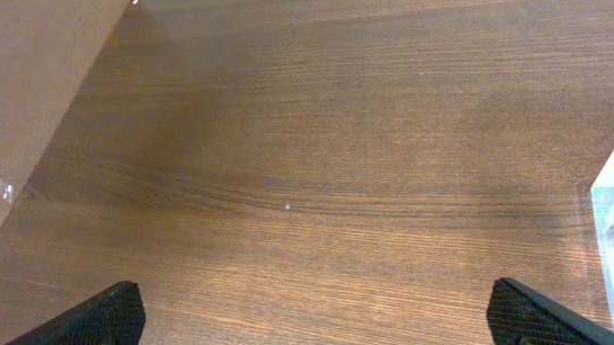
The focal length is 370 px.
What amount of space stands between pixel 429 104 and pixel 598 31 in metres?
0.180

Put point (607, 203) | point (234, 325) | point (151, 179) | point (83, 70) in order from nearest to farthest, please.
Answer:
1. point (607, 203)
2. point (234, 325)
3. point (151, 179)
4. point (83, 70)

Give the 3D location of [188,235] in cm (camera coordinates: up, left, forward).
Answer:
(-6.7, 12.6, 39.5)

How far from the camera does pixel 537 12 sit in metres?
0.384

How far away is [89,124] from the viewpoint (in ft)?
1.787

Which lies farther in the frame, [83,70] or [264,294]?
[83,70]

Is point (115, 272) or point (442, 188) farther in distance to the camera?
point (115, 272)

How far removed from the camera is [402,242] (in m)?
0.318

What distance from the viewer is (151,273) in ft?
1.271

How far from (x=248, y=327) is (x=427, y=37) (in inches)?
14.25

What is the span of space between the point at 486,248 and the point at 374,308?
104mm

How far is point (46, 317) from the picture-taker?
0.404 meters

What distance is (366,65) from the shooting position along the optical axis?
42.6 cm

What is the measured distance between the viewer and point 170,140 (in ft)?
1.549

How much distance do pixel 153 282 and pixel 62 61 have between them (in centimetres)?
40.4

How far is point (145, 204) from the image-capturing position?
43.5 cm

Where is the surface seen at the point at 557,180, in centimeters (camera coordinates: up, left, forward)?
(-0.7, -21.2, 30.0)
